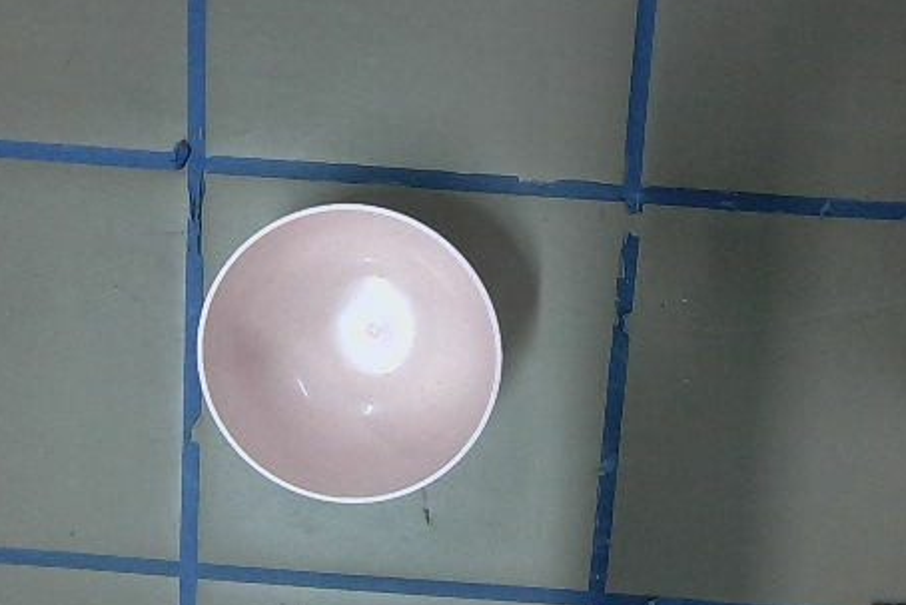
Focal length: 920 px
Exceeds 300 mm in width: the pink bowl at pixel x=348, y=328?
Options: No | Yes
No
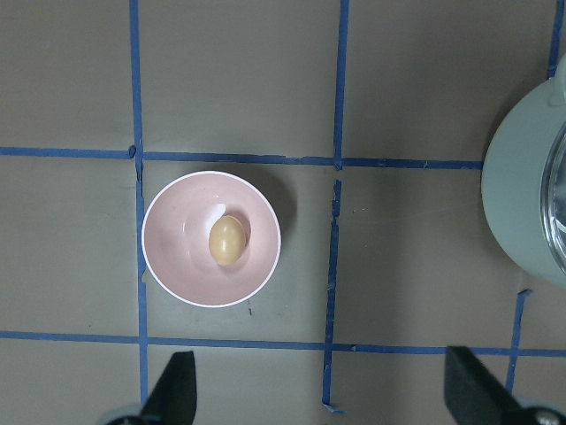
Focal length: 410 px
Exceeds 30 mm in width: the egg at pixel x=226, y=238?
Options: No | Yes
Yes
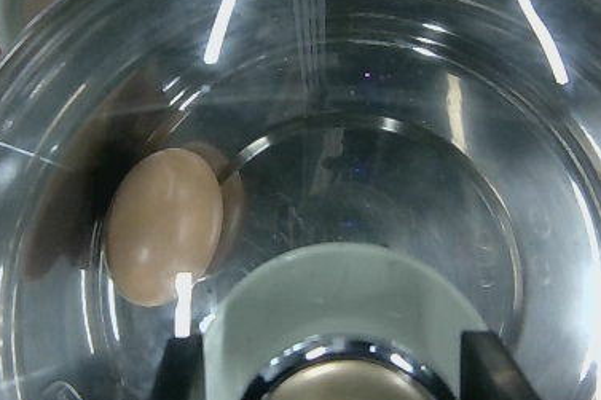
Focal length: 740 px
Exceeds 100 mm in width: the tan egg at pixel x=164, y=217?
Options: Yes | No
No
